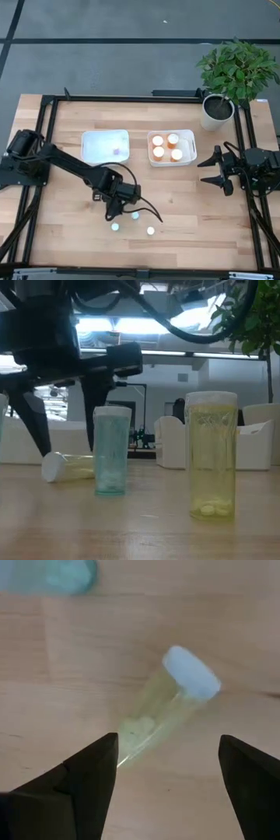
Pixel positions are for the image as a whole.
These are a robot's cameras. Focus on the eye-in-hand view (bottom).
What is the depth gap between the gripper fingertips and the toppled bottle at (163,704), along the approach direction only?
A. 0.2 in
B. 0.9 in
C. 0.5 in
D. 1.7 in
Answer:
B
